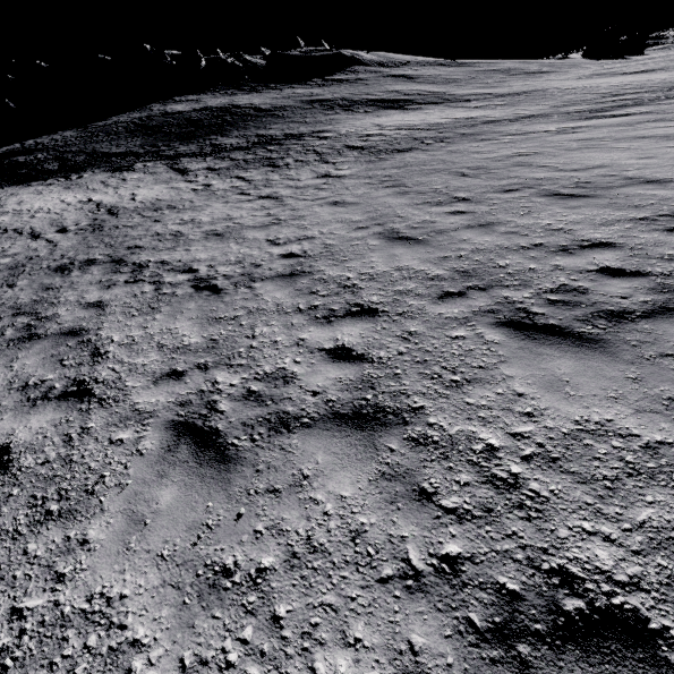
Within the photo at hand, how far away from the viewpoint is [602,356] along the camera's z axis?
12.6ft

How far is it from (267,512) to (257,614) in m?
0.71

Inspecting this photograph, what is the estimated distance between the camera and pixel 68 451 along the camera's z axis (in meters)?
3.92

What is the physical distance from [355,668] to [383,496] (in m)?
1.09

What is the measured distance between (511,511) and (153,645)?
8.47 feet

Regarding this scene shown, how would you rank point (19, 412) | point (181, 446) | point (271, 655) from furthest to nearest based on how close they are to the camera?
point (19, 412), point (181, 446), point (271, 655)

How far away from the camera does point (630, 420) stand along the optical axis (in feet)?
10.3

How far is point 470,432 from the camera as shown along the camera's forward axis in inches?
130

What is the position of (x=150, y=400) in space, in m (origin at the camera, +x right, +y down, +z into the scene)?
(-2.31, 0.79, 4.45)

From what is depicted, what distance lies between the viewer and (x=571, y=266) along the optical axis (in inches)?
219

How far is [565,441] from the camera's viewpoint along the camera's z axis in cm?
306

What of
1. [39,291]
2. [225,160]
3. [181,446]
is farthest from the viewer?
[225,160]

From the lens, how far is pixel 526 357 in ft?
13.2

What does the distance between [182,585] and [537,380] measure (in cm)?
362

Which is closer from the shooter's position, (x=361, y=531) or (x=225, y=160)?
(x=361, y=531)

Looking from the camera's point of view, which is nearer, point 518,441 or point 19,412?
point 518,441

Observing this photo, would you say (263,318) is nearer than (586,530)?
No

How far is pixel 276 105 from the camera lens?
37.8 m

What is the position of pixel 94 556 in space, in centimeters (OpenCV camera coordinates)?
(-194, 176, 285)

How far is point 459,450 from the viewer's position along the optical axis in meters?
3.15

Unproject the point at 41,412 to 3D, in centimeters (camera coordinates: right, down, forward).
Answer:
(-378, 98, 459)

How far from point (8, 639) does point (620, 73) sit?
2358 inches

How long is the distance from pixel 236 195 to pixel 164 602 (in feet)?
50.3
